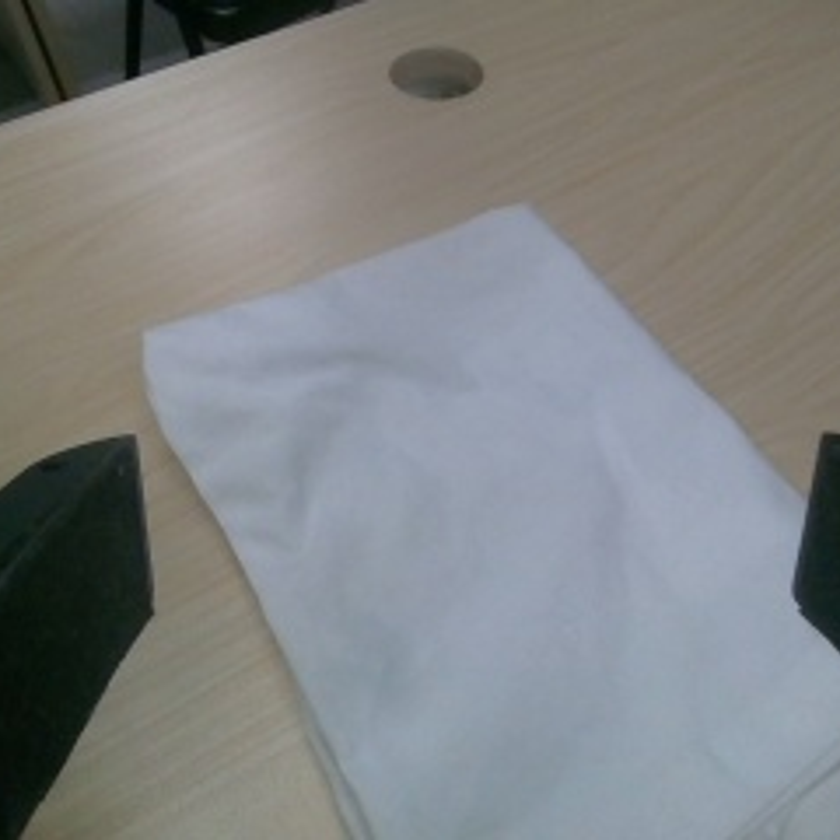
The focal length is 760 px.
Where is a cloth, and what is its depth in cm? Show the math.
Position in the image: (495, 509)
Edge pixels: (299, 678), (765, 458)
Span in pixels = √((765 − 299)² + (678 − 458)²) = 515 px
True span ≈ 16.5 cm
Distance = focal length × true span ÷ span in pixels = 760 × 16.5 ÷ 515 = 24.3 cm
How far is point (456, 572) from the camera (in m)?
0.229
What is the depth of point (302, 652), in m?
0.213
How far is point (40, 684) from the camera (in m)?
0.070
